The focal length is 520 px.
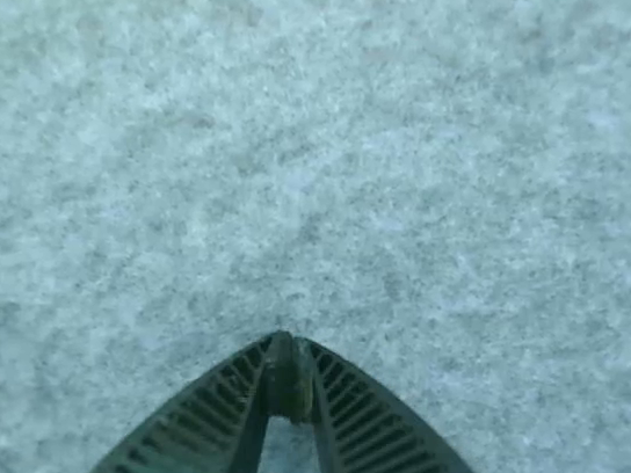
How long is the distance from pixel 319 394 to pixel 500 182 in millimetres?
69

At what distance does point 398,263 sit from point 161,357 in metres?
0.063

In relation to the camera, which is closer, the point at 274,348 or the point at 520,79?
the point at 274,348

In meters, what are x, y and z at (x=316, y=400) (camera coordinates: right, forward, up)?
(0.000, 0.104, -0.033)

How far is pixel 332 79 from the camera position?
138mm

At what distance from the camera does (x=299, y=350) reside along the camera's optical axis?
0.117 metres

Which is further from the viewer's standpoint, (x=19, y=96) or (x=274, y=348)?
(x=19, y=96)

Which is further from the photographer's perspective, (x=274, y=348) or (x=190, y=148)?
(x=190, y=148)

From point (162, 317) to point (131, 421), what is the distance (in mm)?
26

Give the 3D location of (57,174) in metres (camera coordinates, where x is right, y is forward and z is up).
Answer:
(-0.067, 0.139, 0.016)

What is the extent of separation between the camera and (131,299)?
0.132 meters

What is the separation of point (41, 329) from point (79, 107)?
5.9 cm

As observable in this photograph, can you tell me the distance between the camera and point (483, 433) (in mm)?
122

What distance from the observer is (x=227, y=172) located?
135 millimetres

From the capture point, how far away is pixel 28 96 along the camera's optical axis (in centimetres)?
14.4

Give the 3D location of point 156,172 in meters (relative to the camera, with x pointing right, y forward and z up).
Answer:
(-0.041, 0.137, 0.017)

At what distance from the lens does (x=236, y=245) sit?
0.432ft

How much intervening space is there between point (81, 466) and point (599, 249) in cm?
13.6

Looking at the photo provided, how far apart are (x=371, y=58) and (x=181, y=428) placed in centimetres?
10.0

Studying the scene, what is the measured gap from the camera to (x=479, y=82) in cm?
13.5

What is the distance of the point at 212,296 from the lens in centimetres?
13.0
